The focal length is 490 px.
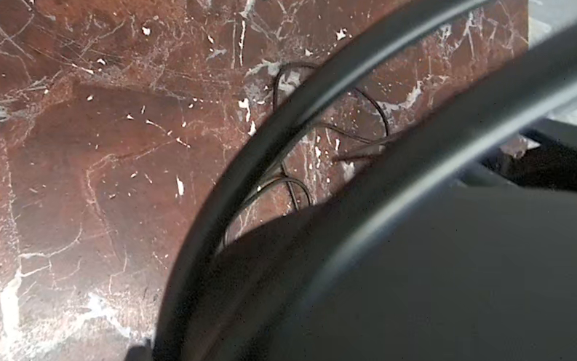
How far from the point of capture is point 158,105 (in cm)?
35.3

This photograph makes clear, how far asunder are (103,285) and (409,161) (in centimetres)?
32.2

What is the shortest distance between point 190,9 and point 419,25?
316mm

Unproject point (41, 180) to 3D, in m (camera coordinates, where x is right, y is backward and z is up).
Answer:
(-0.160, -0.296, -0.001)

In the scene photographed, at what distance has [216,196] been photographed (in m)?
0.09

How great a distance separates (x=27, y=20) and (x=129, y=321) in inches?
8.30

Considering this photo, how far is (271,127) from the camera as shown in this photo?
87 mm

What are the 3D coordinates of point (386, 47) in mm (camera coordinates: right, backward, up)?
(15, -81, 20)

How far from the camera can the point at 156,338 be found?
0.09 metres

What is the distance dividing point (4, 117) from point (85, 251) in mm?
102

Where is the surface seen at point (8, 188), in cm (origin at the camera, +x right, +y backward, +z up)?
(-17.5, -28.1, -0.6)

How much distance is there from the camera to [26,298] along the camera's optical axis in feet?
0.98

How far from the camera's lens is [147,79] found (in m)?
0.34

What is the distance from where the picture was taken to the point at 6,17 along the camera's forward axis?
10.44 inches

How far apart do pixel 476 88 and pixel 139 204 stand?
321 mm

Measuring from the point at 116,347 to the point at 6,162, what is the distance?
148mm

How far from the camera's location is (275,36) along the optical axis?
0.43 m

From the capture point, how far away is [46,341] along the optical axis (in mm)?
312
